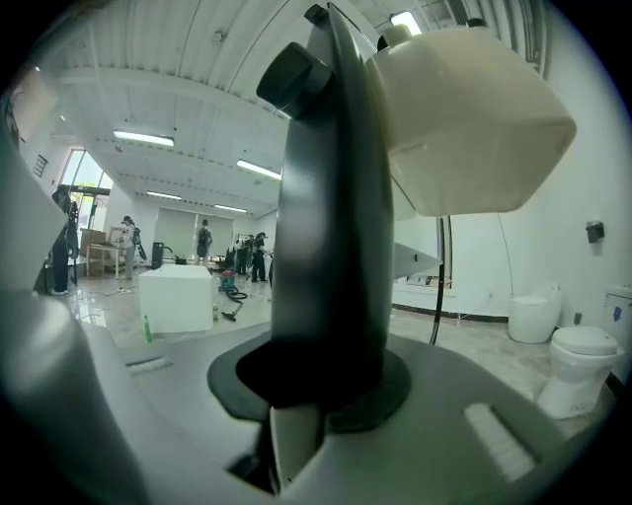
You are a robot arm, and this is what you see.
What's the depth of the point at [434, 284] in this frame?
roughly 1.839m
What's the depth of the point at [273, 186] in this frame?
roughly 3.935m
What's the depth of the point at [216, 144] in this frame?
roughly 2.052m
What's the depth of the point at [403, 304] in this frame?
roughly 2.074m
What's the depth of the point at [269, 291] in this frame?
roughly 3.192m
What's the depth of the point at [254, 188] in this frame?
roughly 4.045m
